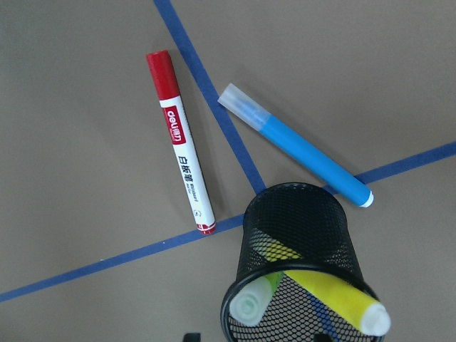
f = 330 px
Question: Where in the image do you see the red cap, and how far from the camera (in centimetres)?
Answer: (164, 75), 22 cm

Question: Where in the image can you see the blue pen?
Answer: (299, 152)

